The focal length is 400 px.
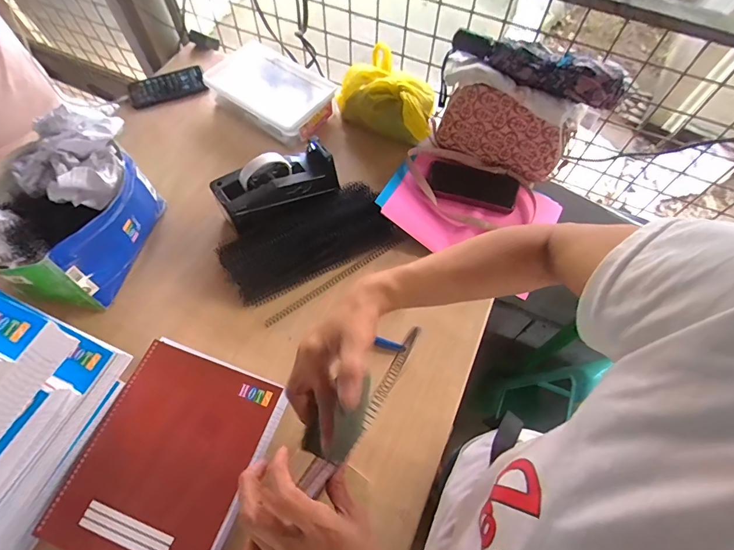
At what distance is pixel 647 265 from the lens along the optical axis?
0.254 metres

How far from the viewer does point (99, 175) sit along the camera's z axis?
566mm

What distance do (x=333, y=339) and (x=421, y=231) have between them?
0.399 meters

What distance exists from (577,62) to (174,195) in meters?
0.746

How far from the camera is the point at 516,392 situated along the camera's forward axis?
131.4 cm

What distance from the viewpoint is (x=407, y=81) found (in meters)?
0.769

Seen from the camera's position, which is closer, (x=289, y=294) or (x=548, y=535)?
(x=548, y=535)

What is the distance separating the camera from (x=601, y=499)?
8.06 inches

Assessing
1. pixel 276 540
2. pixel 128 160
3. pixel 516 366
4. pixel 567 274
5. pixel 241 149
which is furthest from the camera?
pixel 516 366

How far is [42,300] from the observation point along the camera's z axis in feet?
1.896

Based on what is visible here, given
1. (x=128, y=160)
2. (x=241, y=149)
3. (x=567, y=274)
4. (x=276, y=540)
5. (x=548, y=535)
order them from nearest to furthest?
1. (x=548, y=535)
2. (x=276, y=540)
3. (x=567, y=274)
4. (x=128, y=160)
5. (x=241, y=149)

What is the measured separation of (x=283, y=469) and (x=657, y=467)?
233 mm

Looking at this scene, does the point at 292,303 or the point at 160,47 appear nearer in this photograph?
the point at 292,303

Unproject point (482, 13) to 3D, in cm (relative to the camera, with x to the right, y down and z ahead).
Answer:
(19.0, -43.1, 66.7)

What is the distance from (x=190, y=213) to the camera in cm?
79.0

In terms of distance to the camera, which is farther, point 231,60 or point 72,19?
point 72,19

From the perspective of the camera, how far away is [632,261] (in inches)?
10.51

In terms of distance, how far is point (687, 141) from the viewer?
74.8 cm

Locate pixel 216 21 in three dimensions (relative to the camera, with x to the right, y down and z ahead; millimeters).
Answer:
(-350, -588, 936)

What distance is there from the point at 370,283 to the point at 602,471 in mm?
224

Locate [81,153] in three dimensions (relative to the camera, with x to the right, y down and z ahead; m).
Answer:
(-0.418, -0.178, 0.588)

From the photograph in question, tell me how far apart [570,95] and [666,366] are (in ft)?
1.864
